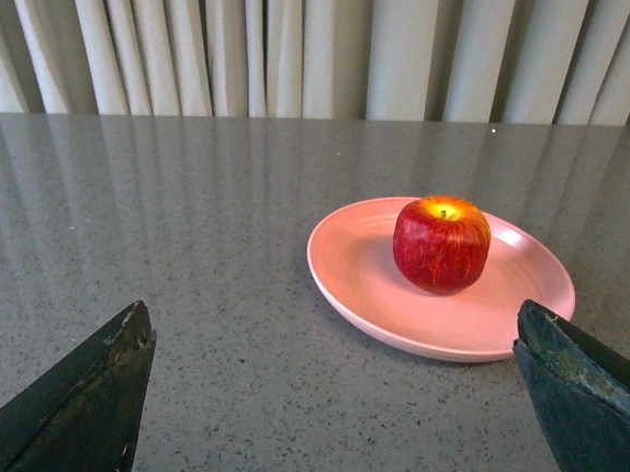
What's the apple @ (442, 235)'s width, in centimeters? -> Looks like 6.7 centimeters.
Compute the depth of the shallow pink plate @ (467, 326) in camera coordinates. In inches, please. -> Its depth is about 12.3 inches.
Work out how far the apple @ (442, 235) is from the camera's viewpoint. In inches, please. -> 11.9 inches or so.
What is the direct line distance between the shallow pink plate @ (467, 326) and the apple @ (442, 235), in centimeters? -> Roughly 6.9 centimeters in a straight line.
